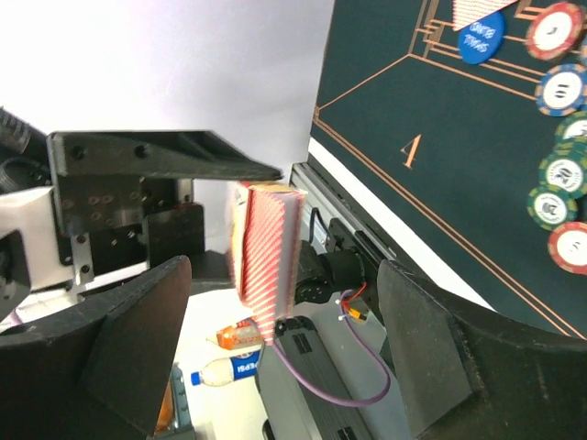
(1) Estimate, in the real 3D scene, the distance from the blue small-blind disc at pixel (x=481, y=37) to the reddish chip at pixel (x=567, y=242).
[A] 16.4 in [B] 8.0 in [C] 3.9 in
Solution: [B]
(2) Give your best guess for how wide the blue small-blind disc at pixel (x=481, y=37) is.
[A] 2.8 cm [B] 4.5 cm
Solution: [B]
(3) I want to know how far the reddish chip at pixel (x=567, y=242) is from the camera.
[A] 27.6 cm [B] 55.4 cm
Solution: [A]
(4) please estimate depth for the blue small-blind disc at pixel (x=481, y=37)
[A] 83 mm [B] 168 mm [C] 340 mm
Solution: [C]
